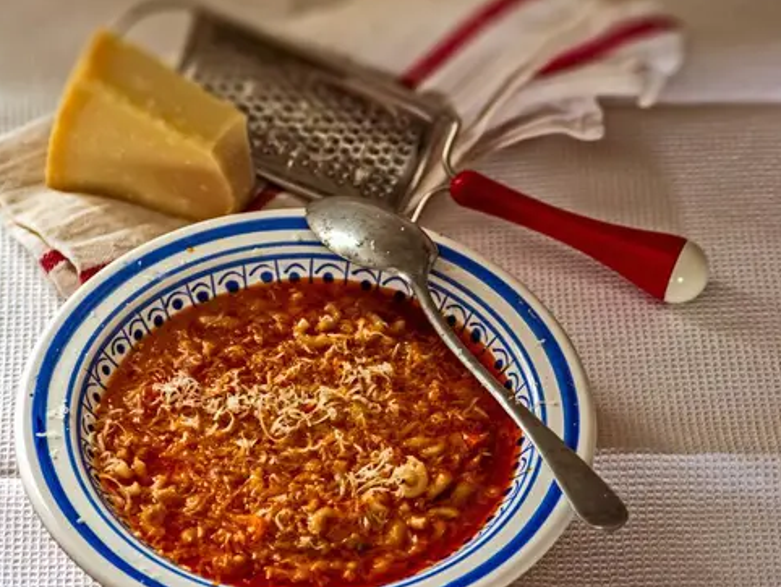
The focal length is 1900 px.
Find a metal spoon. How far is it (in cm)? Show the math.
Position in the image: (413, 265)
Edge pixels: (336, 197), (618, 527)
Size in the image = sqrt((618 - 336)**2 + (527 - 197)**2) = 434 px
Real size ~ 18.1 cm
Distance = focal length * real size / size in the image = 1900 * 18.1 / 434 = 79.2 cm
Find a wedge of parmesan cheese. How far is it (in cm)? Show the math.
Position in the image: (148, 137)
Edge pixels: (65, 94), (251, 188)
Size in the image = sqrt((251 - 65)**2 + (188 - 94)**2) = 208 px
Real size ~ 9.3 cm
Distance = focal length * real size / size in the image = 1900 * 9.3 / 208 = 85.0 cm
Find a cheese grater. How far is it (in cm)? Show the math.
Position in the image: (386, 141)
Edge pixels: (123, 20), (702, 287)
Size in the image = sqrt((702 - 123)**2 + (287 - 20)**2) = 638 px
Real size ~ 29.9 cm
Distance = focal length * real size / size in the image = 1900 * 29.9 / 638 = 89.0 cm
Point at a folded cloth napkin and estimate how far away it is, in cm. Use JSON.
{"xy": [410, 39], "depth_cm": 96.0}
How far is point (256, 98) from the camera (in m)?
0.91
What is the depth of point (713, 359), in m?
0.82
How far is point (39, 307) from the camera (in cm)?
83.9
